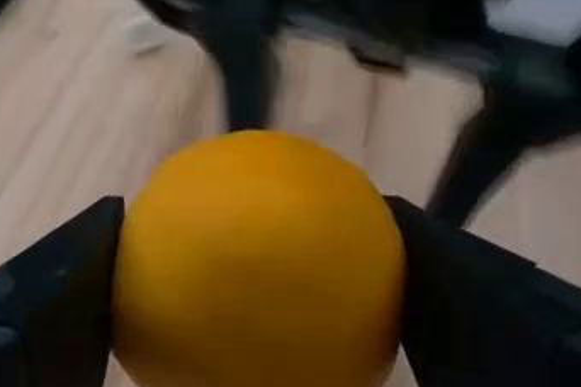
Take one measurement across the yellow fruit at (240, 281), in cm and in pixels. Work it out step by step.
Physical size ≈ 4.5 cm
Opposite edges: (116, 281), (401, 281)
Size in the image = 401 − 116 = 285 px
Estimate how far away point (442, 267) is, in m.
0.080
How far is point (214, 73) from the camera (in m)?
0.452
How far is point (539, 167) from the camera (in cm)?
33.7
